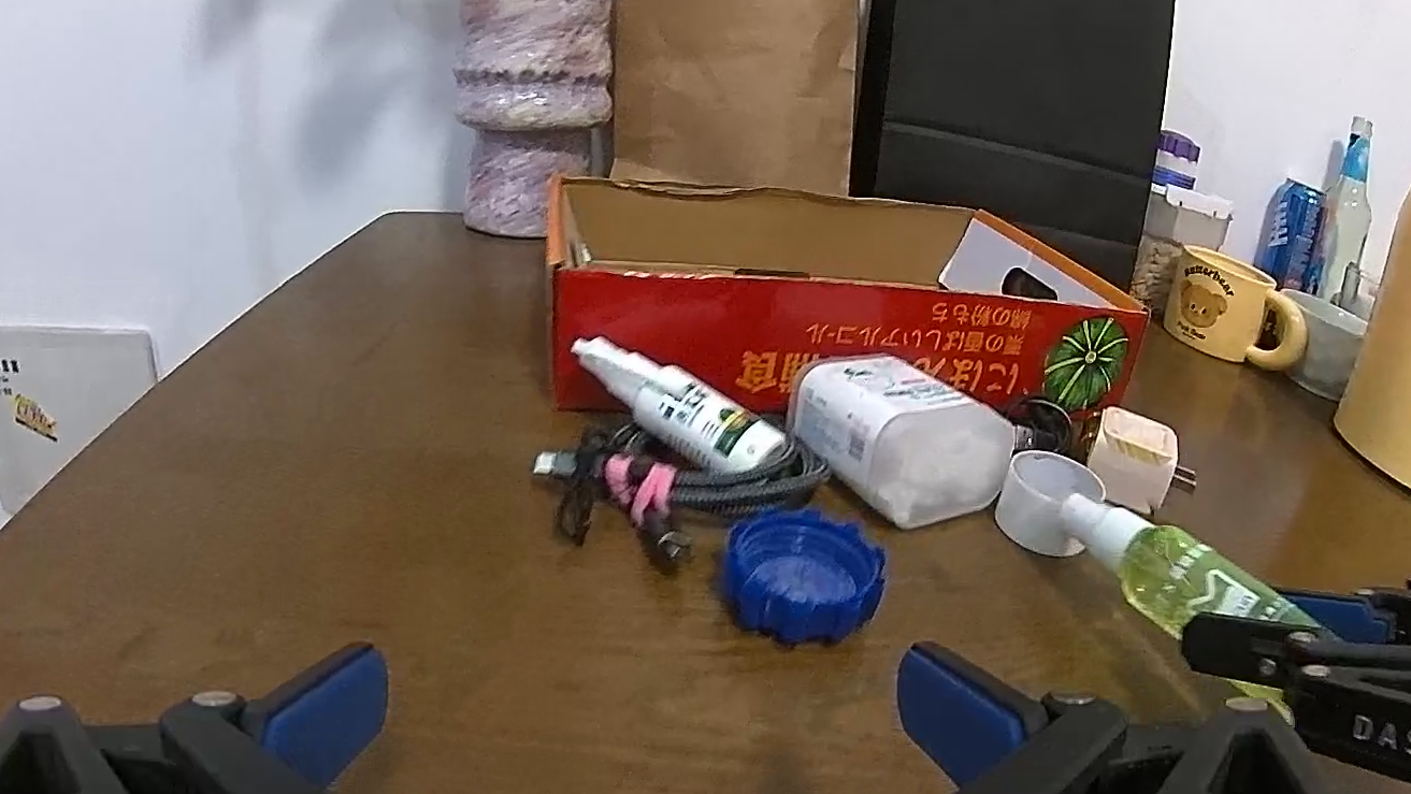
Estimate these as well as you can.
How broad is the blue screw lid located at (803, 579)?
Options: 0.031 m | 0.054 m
0.054 m
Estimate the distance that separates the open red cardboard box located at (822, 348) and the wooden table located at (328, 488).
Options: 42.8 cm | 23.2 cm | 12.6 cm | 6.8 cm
23.2 cm
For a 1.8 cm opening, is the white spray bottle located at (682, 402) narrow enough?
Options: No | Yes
No
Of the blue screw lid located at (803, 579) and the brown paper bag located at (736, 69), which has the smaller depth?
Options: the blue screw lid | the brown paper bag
the blue screw lid
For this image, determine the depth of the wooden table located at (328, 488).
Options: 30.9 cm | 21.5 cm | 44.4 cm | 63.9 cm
30.9 cm
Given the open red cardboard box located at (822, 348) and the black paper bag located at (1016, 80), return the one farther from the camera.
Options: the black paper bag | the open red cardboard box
the black paper bag
